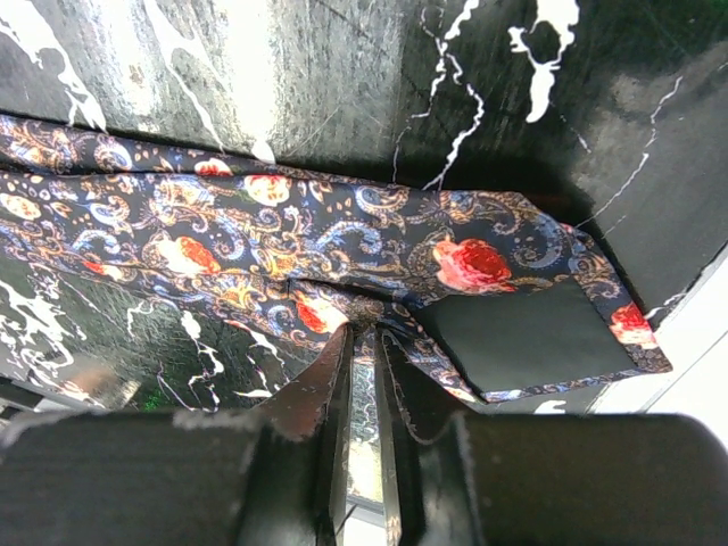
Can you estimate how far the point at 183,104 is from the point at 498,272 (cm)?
9.0 cm

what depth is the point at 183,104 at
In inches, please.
Close to 4.4 in.

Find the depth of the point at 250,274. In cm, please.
That's 13.6 cm.

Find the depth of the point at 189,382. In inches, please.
That's 8.7 in.

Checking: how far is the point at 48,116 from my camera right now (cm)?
It's 12.7 cm away.

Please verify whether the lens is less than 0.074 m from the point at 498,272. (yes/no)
no

